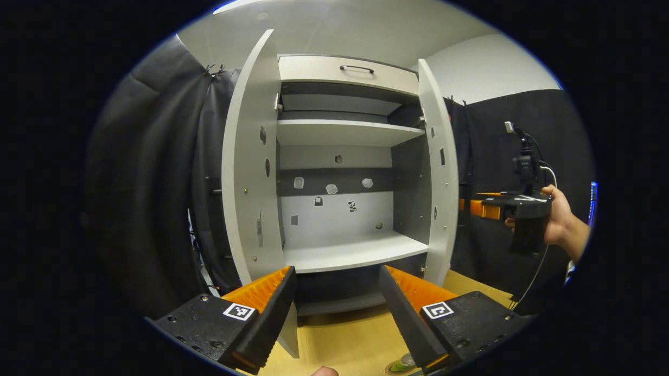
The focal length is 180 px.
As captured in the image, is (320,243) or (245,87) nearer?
(245,87)

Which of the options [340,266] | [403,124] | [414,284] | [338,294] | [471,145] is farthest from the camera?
[471,145]

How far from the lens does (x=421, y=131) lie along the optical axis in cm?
49.6

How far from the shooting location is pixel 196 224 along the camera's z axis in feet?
1.865

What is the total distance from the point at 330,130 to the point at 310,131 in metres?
0.060

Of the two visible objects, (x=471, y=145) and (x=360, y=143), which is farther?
(x=471, y=145)

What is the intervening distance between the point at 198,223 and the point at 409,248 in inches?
33.39

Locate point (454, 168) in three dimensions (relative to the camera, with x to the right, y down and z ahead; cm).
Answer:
(31.9, -6.2, 37.9)

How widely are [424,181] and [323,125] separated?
37.5 centimetres

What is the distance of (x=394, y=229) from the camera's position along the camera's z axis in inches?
28.29

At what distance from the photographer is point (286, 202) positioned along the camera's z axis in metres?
0.648

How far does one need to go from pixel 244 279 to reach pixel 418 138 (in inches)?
24.98

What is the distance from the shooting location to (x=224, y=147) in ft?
0.479

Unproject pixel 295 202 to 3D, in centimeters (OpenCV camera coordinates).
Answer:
(-14.8, 6.3, 65.4)

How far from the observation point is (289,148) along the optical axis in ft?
2.142

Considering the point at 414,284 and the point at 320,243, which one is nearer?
the point at 414,284

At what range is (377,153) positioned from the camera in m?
0.717

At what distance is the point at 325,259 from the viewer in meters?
0.473

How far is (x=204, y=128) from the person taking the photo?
22.68 inches

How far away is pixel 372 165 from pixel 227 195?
63.4cm

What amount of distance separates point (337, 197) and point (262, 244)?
472mm

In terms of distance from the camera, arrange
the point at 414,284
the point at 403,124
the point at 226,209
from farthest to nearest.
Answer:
1. the point at 403,124
2. the point at 226,209
3. the point at 414,284

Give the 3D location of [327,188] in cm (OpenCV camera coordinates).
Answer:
(-2.8, 0.0, 67.5)
